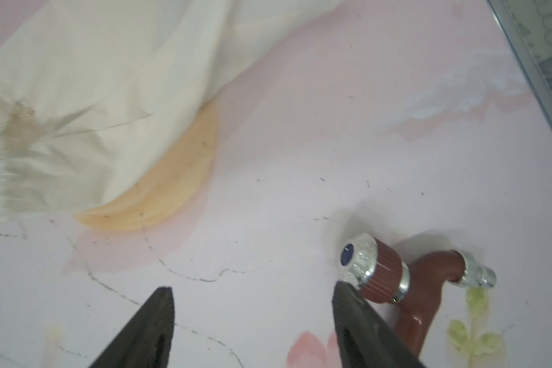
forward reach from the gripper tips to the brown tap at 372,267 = 0.058 m
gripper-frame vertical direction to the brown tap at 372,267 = down
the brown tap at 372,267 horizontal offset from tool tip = right: 0.078 m
